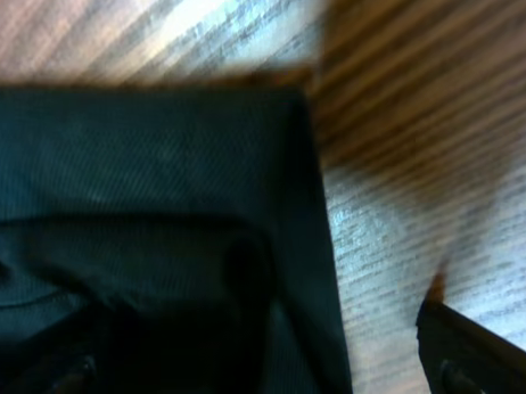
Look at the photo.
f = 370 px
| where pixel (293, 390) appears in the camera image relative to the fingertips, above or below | Below |
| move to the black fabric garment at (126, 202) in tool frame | Left by 3.1 cm, up by 3.3 cm, forward by 0.3 cm |
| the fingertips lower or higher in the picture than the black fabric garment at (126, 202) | Lower |
